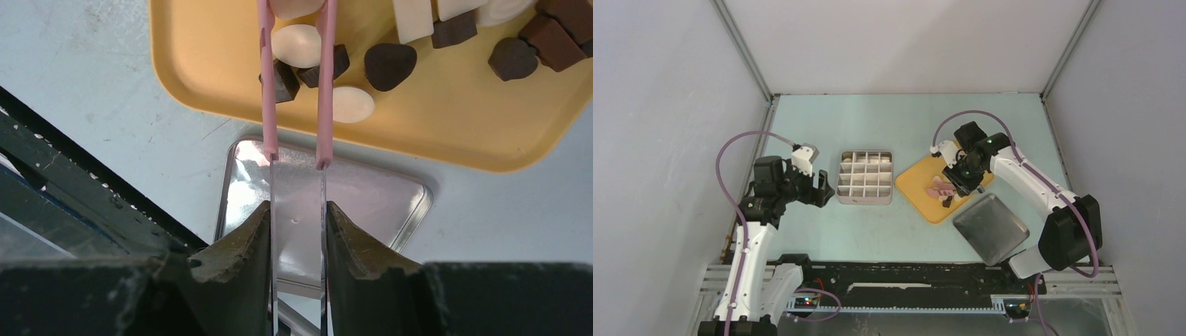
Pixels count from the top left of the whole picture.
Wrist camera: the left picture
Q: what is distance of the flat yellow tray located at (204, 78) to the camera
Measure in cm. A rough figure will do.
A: 23
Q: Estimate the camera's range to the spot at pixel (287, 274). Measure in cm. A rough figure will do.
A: 35
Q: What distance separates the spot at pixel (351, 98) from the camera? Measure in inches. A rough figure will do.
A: 8
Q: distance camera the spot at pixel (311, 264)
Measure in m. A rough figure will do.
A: 0.33
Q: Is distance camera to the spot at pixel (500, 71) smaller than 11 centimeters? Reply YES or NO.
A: NO
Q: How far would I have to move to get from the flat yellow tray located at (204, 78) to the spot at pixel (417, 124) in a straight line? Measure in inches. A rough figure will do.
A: 7
